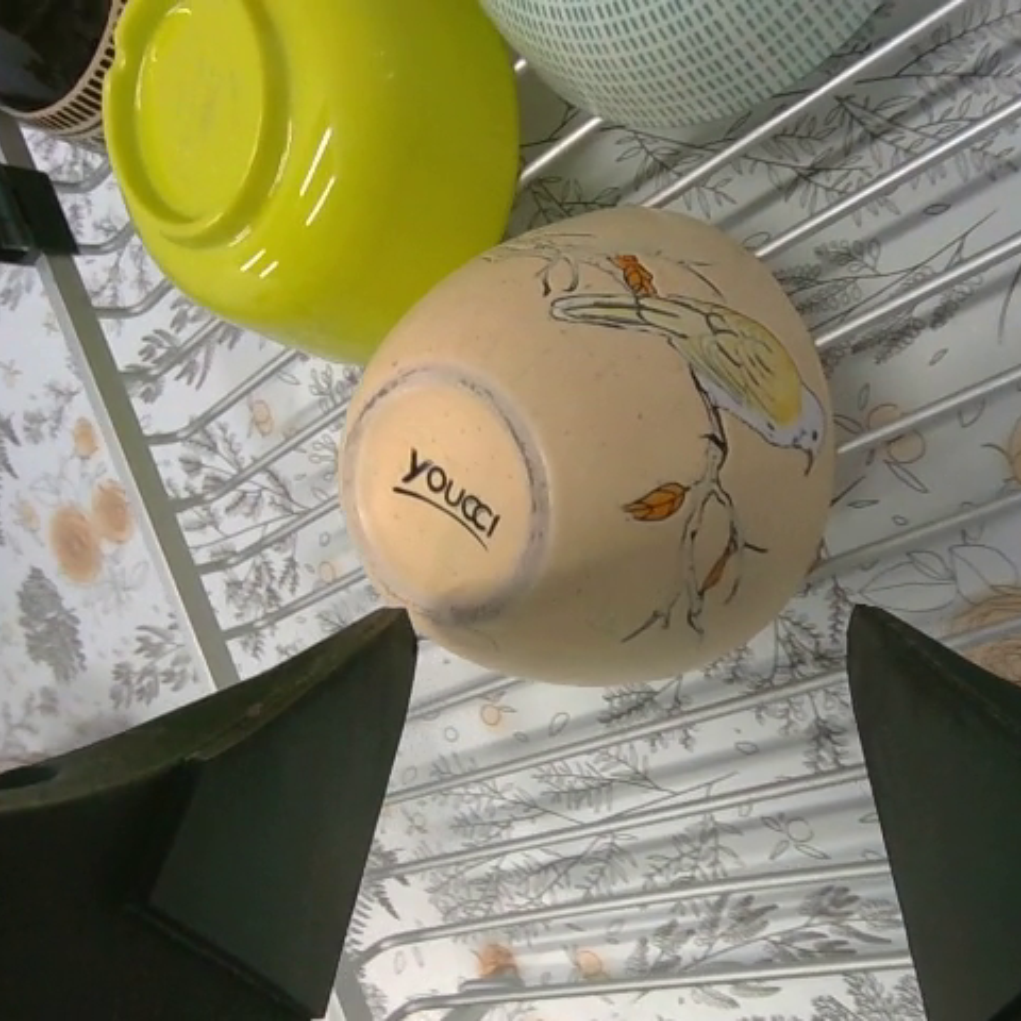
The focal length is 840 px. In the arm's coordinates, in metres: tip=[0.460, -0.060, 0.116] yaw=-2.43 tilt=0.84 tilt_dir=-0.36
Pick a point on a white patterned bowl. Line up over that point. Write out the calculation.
White patterned bowl: pixel (632, 62)
Going straight down, the gripper lands at: (648, 617)
Gap right in the image ≈ -0.015 m
Gap up in the image ≈ 0.105 m
Image right, in the arm's axes = (cos(yaw), sin(yaw)) = (cos(-2.43), sin(-2.43)) = (-0.757, -0.653)
Image up, in the arm's axes = (-sin(yaw), cos(yaw)) = (0.653, -0.757)
Move = gap right × image right + gap up × image up = -0.015 × (-0.757, -0.653) + 0.105 × (0.653, -0.757) = (0.080, -0.070) m
New position = tip + move = (0.460, -0.060) + (0.080, -0.070) = (0.540, -0.130) m
Distance to move = √(0.080² + (-0.070)²) = 0.106 m
Lined up before the move (within 0.02 m)? 0.106 ≥ 0.02, so no
